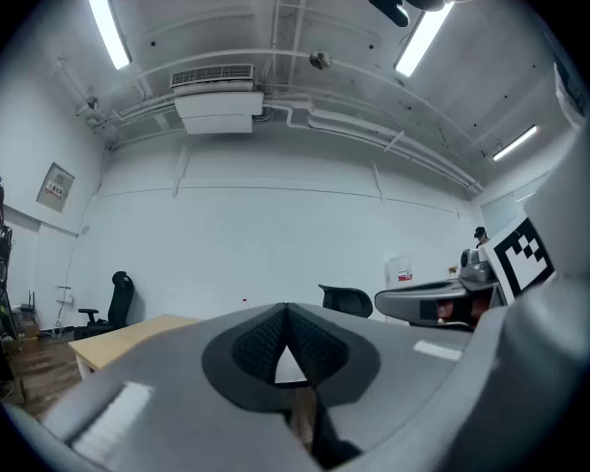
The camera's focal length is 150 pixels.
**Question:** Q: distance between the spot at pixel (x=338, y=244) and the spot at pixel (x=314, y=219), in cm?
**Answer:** Roughly 38.7 cm.

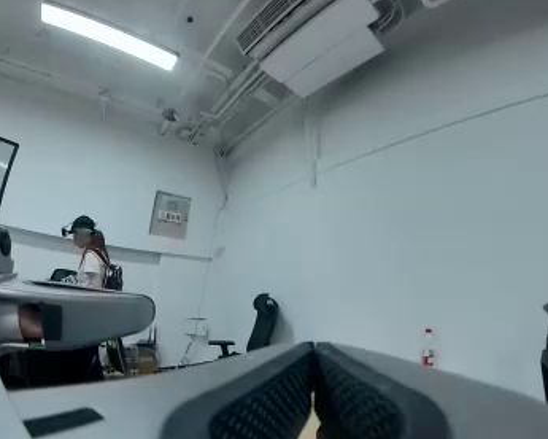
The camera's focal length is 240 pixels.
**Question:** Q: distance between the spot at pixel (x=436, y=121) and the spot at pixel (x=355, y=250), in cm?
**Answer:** Roughly 101.1 cm.

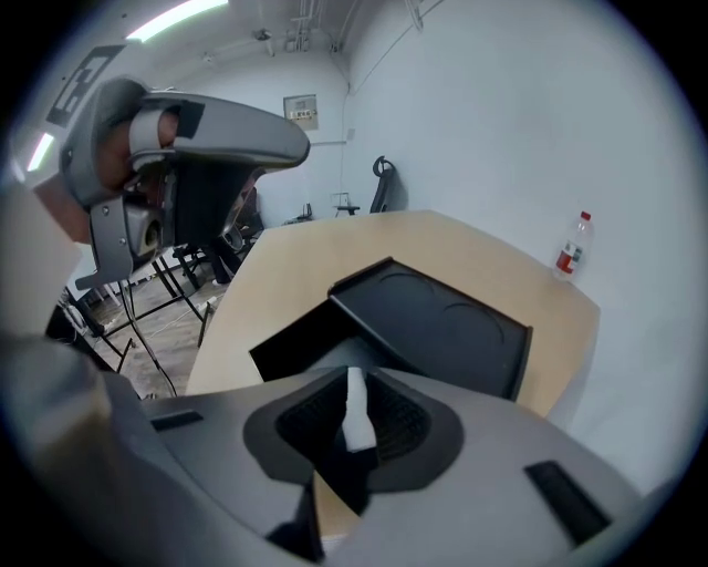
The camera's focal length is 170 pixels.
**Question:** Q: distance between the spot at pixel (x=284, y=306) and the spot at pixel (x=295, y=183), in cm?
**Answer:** Roughly 259.5 cm.

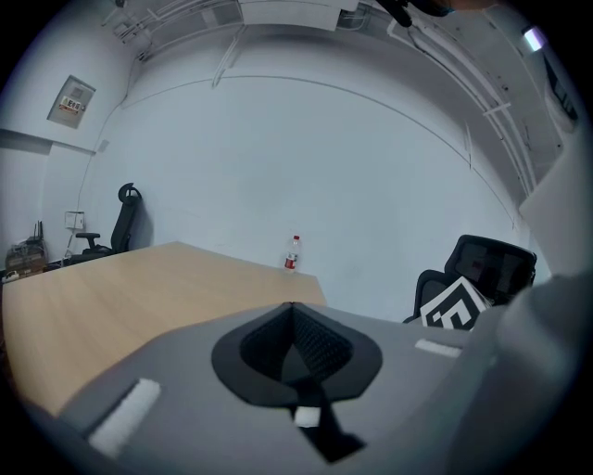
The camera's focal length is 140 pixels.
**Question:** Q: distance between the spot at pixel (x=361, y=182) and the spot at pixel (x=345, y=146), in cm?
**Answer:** Roughly 26.5 cm.

